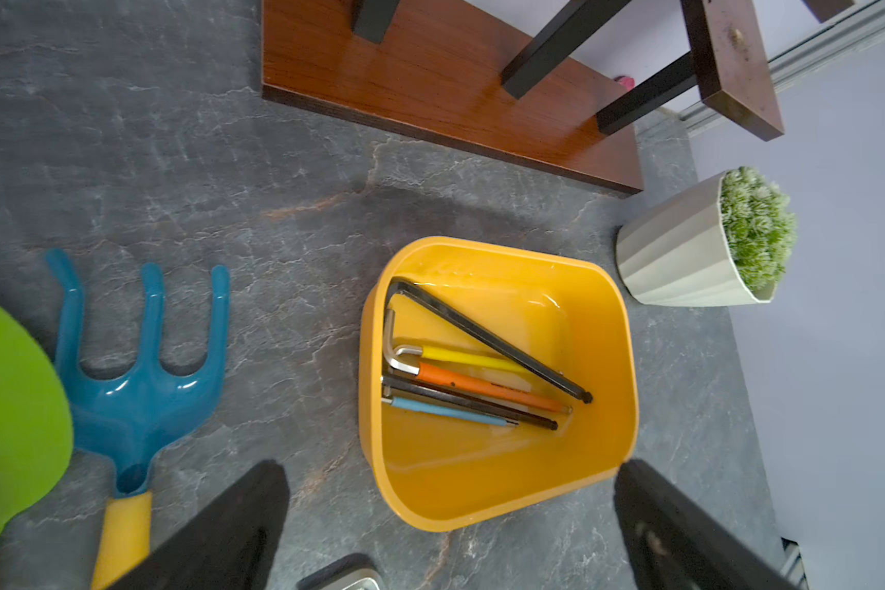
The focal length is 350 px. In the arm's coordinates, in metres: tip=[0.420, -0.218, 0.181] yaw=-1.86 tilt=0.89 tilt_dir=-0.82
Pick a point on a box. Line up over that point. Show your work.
Box: at (481, 491)
Where the gripper would land: (315, 422)
Error right in the picture ≈ 0.096 m
Error up in the picture ≈ -0.040 m
Picture right, in the arm's axes = (cos(yaw), sin(yaw)) = (cos(-1.86), sin(-1.86)) = (-0.285, -0.958)
Picture up, in the arm's axes = (-sin(yaw), cos(yaw)) = (0.958, -0.285)
Move = error right · picture right + error up · picture up = 0.096 · (-0.285, -0.958) + (-0.040) · (0.958, -0.285) = (-0.066, -0.081) m
Target = tip + move = (0.420, -0.218) + (-0.066, -0.081) = (0.354, -0.299) m
Length of the move = √((-0.066)² + (-0.081)²) = 0.104 m
Lined up before moving (within 0.02 m)? 0.104 ≥ 0.02, so no
